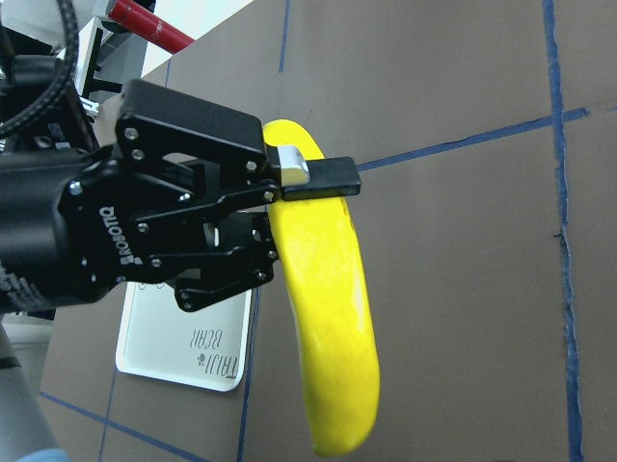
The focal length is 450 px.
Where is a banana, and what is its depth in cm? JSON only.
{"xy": [313, 233], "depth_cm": 21.7}
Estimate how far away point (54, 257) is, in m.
0.19
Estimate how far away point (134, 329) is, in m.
0.86
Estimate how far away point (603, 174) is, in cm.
37.7
